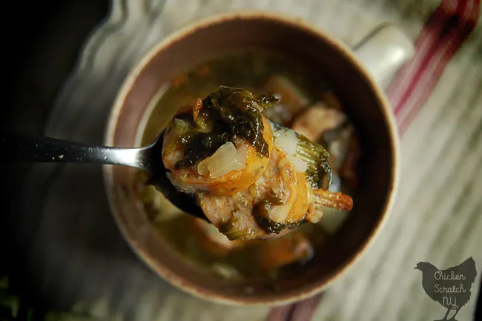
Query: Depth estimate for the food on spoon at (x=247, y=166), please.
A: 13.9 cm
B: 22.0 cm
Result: B
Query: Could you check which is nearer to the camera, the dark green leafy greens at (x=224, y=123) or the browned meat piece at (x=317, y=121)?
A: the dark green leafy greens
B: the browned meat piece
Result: A
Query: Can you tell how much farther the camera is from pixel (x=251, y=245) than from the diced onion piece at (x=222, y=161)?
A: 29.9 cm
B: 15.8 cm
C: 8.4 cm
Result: C
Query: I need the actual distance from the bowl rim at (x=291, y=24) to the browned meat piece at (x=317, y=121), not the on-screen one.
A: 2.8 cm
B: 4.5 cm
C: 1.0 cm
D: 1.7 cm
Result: B
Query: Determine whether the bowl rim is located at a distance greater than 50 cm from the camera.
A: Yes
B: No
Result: B
